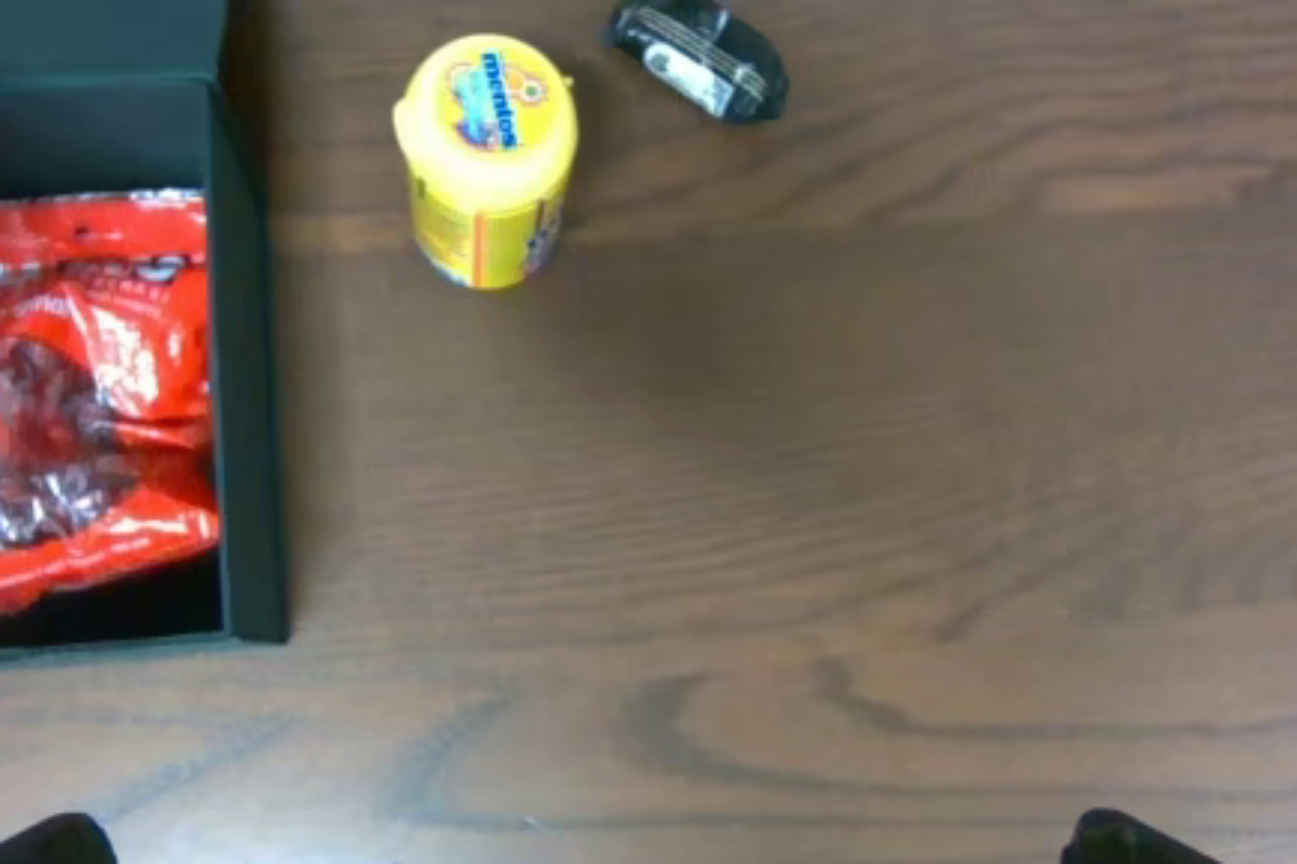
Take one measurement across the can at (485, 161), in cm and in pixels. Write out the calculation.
Real size: about 5.4 cm
Edges: (410, 175), (574, 146)
Size in pixels = sqrt((574 - 410)^2 + (175 - 146)^2) = 167 px
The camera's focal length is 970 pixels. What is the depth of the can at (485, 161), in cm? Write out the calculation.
Distance = focal length * real size / size in pixels = 970 * 5.4 / 167 = 31.4 cm
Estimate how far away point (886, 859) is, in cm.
37.9
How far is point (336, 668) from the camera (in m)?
0.365
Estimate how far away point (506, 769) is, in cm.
36.7
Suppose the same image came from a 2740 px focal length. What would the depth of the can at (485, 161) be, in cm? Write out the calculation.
Distance = focal length * real size / size in pixels = 2740 * 5.4 / 167 = 88.6 cm
